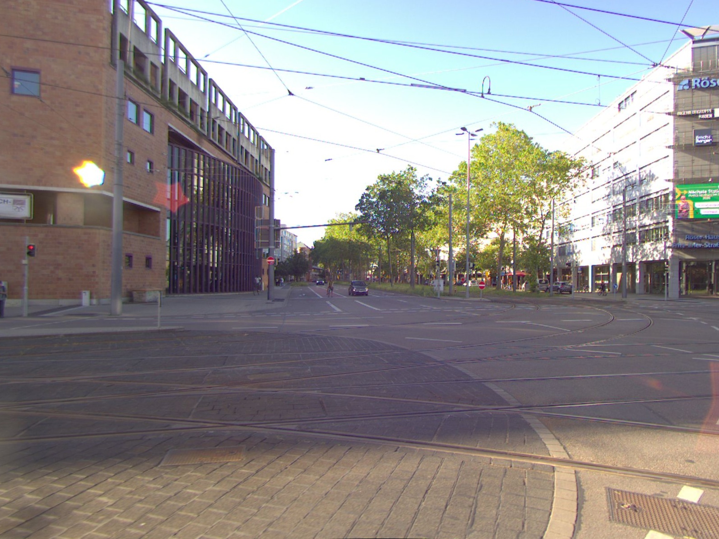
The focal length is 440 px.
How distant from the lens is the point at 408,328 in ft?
42.3

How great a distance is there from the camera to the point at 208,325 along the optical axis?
13.4 metres

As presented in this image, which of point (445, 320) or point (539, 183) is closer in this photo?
point (445, 320)

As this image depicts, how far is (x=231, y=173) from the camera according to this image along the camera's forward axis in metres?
42.0

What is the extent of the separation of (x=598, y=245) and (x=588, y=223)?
13.9ft

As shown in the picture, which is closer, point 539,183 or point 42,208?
point 42,208

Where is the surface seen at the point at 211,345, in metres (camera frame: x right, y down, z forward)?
(-3.15, 1.57, 9.70)

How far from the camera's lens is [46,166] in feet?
87.5

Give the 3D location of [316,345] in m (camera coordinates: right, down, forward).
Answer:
(-0.92, 1.59, 9.67)

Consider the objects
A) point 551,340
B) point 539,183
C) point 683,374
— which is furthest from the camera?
point 539,183

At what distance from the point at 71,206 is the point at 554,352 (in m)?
28.3

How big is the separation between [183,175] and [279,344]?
102 feet

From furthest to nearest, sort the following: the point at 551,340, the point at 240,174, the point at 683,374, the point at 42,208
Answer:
the point at 240,174, the point at 42,208, the point at 551,340, the point at 683,374

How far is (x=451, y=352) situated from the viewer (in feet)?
28.8

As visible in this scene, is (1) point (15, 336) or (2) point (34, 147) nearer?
(1) point (15, 336)

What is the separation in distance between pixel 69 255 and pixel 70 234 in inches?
46.0

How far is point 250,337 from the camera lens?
11.0m

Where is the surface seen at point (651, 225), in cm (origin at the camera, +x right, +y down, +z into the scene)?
(3201, -466, 4669)

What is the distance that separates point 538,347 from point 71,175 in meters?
27.9

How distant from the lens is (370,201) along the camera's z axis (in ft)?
184

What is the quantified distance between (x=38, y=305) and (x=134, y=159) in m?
11.4

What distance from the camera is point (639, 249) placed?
48.7 m

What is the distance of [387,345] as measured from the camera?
9.92 m
